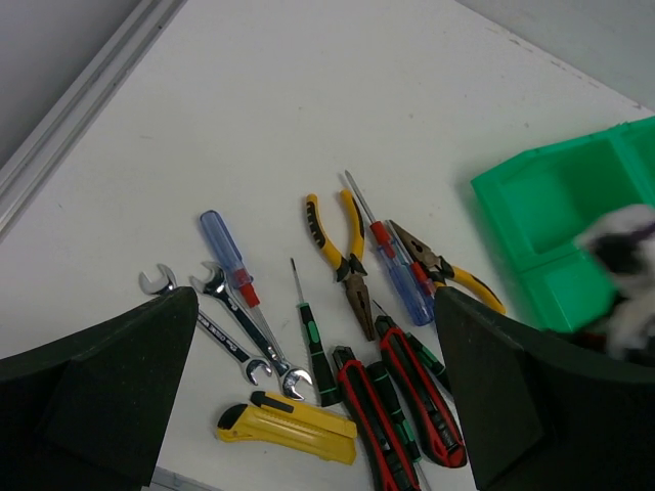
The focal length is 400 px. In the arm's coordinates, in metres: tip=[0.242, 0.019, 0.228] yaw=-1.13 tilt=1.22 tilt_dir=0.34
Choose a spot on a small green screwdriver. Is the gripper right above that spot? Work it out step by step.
Small green screwdriver: at (329, 393)
Spot straight below the gripper: (263, 347)
Gap right in the picture ~ 0.061 m
Gap up in the picture ~ -0.041 m
Picture right, in the arm's axes = (cos(yaw), sin(yaw)) = (cos(-1.13), sin(-1.13)) = (0.427, -0.904)
Picture up, in the arm's axes = (-sin(yaw), cos(yaw)) = (0.904, 0.427)
Move = gap right * picture right + gap up * picture up = 0.061 * (0.427, -0.904) + (-0.041) * (0.904, 0.427) = (-0.011, -0.073) m
New position = tip + move = (0.242, 0.019) + (-0.011, -0.073) = (0.231, -0.054) m
Length of the move = sqrt((-0.011)**2 + (-0.073)**2) = 0.074 m
Lined up (within 0.02 m)? 0.074 >= 0.02, so no
